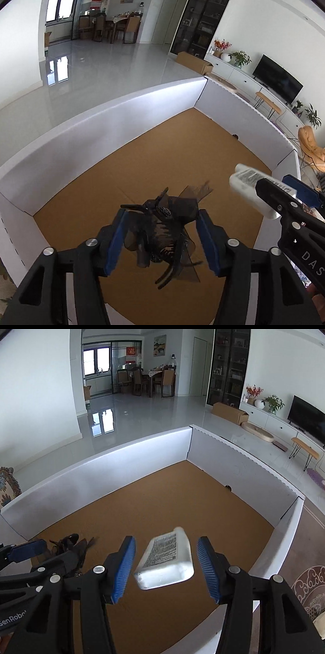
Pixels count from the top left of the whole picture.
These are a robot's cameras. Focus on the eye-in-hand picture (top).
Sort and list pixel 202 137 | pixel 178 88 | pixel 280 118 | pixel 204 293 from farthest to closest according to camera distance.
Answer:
pixel 280 118 → pixel 202 137 → pixel 178 88 → pixel 204 293

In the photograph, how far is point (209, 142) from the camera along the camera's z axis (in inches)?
12.75

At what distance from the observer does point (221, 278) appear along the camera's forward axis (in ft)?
0.525

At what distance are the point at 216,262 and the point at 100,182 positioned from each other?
0.602 ft

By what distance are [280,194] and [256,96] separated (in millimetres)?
2729

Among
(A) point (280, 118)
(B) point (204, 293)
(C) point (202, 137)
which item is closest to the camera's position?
(B) point (204, 293)

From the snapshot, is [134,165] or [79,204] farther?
[134,165]

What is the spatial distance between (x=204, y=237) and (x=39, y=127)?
1284mm

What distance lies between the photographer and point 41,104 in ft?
3.357

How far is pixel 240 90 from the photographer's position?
7.358 ft

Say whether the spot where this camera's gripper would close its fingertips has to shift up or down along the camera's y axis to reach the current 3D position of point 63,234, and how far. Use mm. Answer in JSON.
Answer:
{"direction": "down", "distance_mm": 43}

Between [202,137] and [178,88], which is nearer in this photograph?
[178,88]

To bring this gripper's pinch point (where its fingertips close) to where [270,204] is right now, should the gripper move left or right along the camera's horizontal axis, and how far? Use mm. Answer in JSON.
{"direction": "right", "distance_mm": 82}

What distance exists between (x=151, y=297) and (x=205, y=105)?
16.11 inches

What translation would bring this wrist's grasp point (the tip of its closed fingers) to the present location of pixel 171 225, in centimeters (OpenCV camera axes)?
(0.8, 0.2, -2.2)

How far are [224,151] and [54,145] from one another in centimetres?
31.1

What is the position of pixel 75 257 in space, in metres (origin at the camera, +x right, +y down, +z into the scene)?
(-0.044, 0.046, 0.057)

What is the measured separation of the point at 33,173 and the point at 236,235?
11.51 inches

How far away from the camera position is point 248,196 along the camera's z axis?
11.9cm

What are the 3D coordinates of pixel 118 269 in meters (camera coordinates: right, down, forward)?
(-0.052, 0.124, 0.143)

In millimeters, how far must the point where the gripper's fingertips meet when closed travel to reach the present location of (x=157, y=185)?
99

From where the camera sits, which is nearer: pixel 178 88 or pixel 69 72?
pixel 178 88

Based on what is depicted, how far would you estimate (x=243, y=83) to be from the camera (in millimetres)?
2148

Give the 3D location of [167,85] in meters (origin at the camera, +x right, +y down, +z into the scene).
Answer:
(0.008, -0.125, 0.230)

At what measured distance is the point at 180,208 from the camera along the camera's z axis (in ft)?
0.365

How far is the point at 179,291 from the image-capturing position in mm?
141

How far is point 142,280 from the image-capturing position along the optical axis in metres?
0.141
